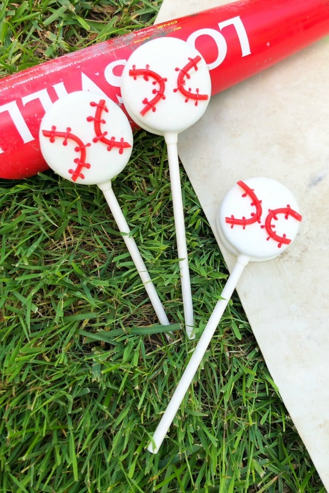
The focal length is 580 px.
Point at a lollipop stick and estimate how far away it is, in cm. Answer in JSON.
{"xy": [181, 231], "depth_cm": 34.3}
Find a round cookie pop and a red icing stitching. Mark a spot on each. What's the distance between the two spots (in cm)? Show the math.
Round cookie pop: at (167, 114), depth ≈ 32.1 cm
Red icing stitching: at (77, 149), depth ≈ 31.2 cm
Difference in the image plane ≈ 5.3 cm
Depth difference = 32.1 − 31.2 = 0.9 cm
Straight-line distance = √(difference in the image plane² + depth difference²) = √(5.3² + 0.9²) = 5.4 cm
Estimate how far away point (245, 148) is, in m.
0.38
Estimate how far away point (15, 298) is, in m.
0.34
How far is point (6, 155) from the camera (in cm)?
33.0
